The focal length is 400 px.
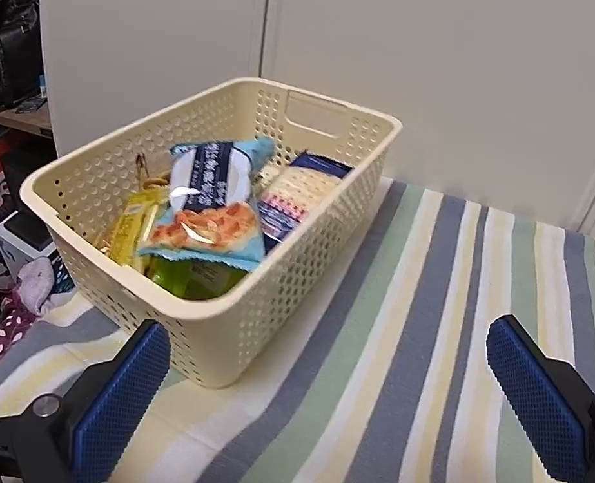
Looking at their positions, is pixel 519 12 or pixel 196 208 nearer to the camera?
pixel 196 208

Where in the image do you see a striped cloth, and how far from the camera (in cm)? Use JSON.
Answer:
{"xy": [394, 363], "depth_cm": 28.0}

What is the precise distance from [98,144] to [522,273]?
41.8cm

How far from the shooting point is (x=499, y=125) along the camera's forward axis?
15.52 inches

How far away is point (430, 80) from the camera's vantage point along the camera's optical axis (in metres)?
0.395

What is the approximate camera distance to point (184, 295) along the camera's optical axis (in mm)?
261

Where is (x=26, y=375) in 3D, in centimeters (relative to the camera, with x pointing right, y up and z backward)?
(-16.7, -8.5, -19.3)

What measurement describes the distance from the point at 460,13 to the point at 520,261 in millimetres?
274

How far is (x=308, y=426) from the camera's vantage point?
23.6 cm

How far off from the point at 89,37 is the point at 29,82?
1.362ft

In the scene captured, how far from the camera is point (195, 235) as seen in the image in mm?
229

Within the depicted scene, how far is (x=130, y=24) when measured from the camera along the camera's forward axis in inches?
18.50

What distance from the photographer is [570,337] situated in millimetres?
302

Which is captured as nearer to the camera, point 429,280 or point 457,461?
point 457,461

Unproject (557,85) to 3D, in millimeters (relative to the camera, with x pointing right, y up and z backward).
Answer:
(282, 166, -340)

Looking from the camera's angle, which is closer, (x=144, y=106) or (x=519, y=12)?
(x=519, y=12)

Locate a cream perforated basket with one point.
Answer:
(265, 317)

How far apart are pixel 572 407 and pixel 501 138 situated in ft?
1.350

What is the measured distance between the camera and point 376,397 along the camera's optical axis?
0.844 feet
